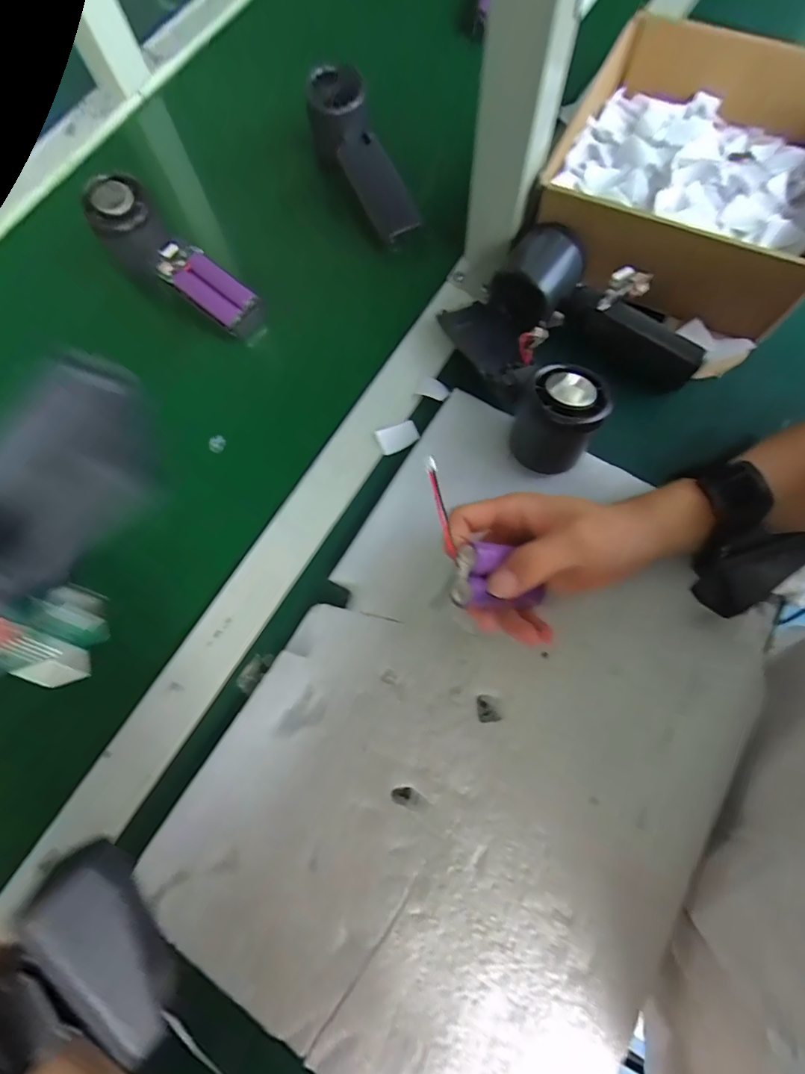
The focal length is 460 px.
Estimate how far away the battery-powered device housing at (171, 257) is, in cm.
38.4
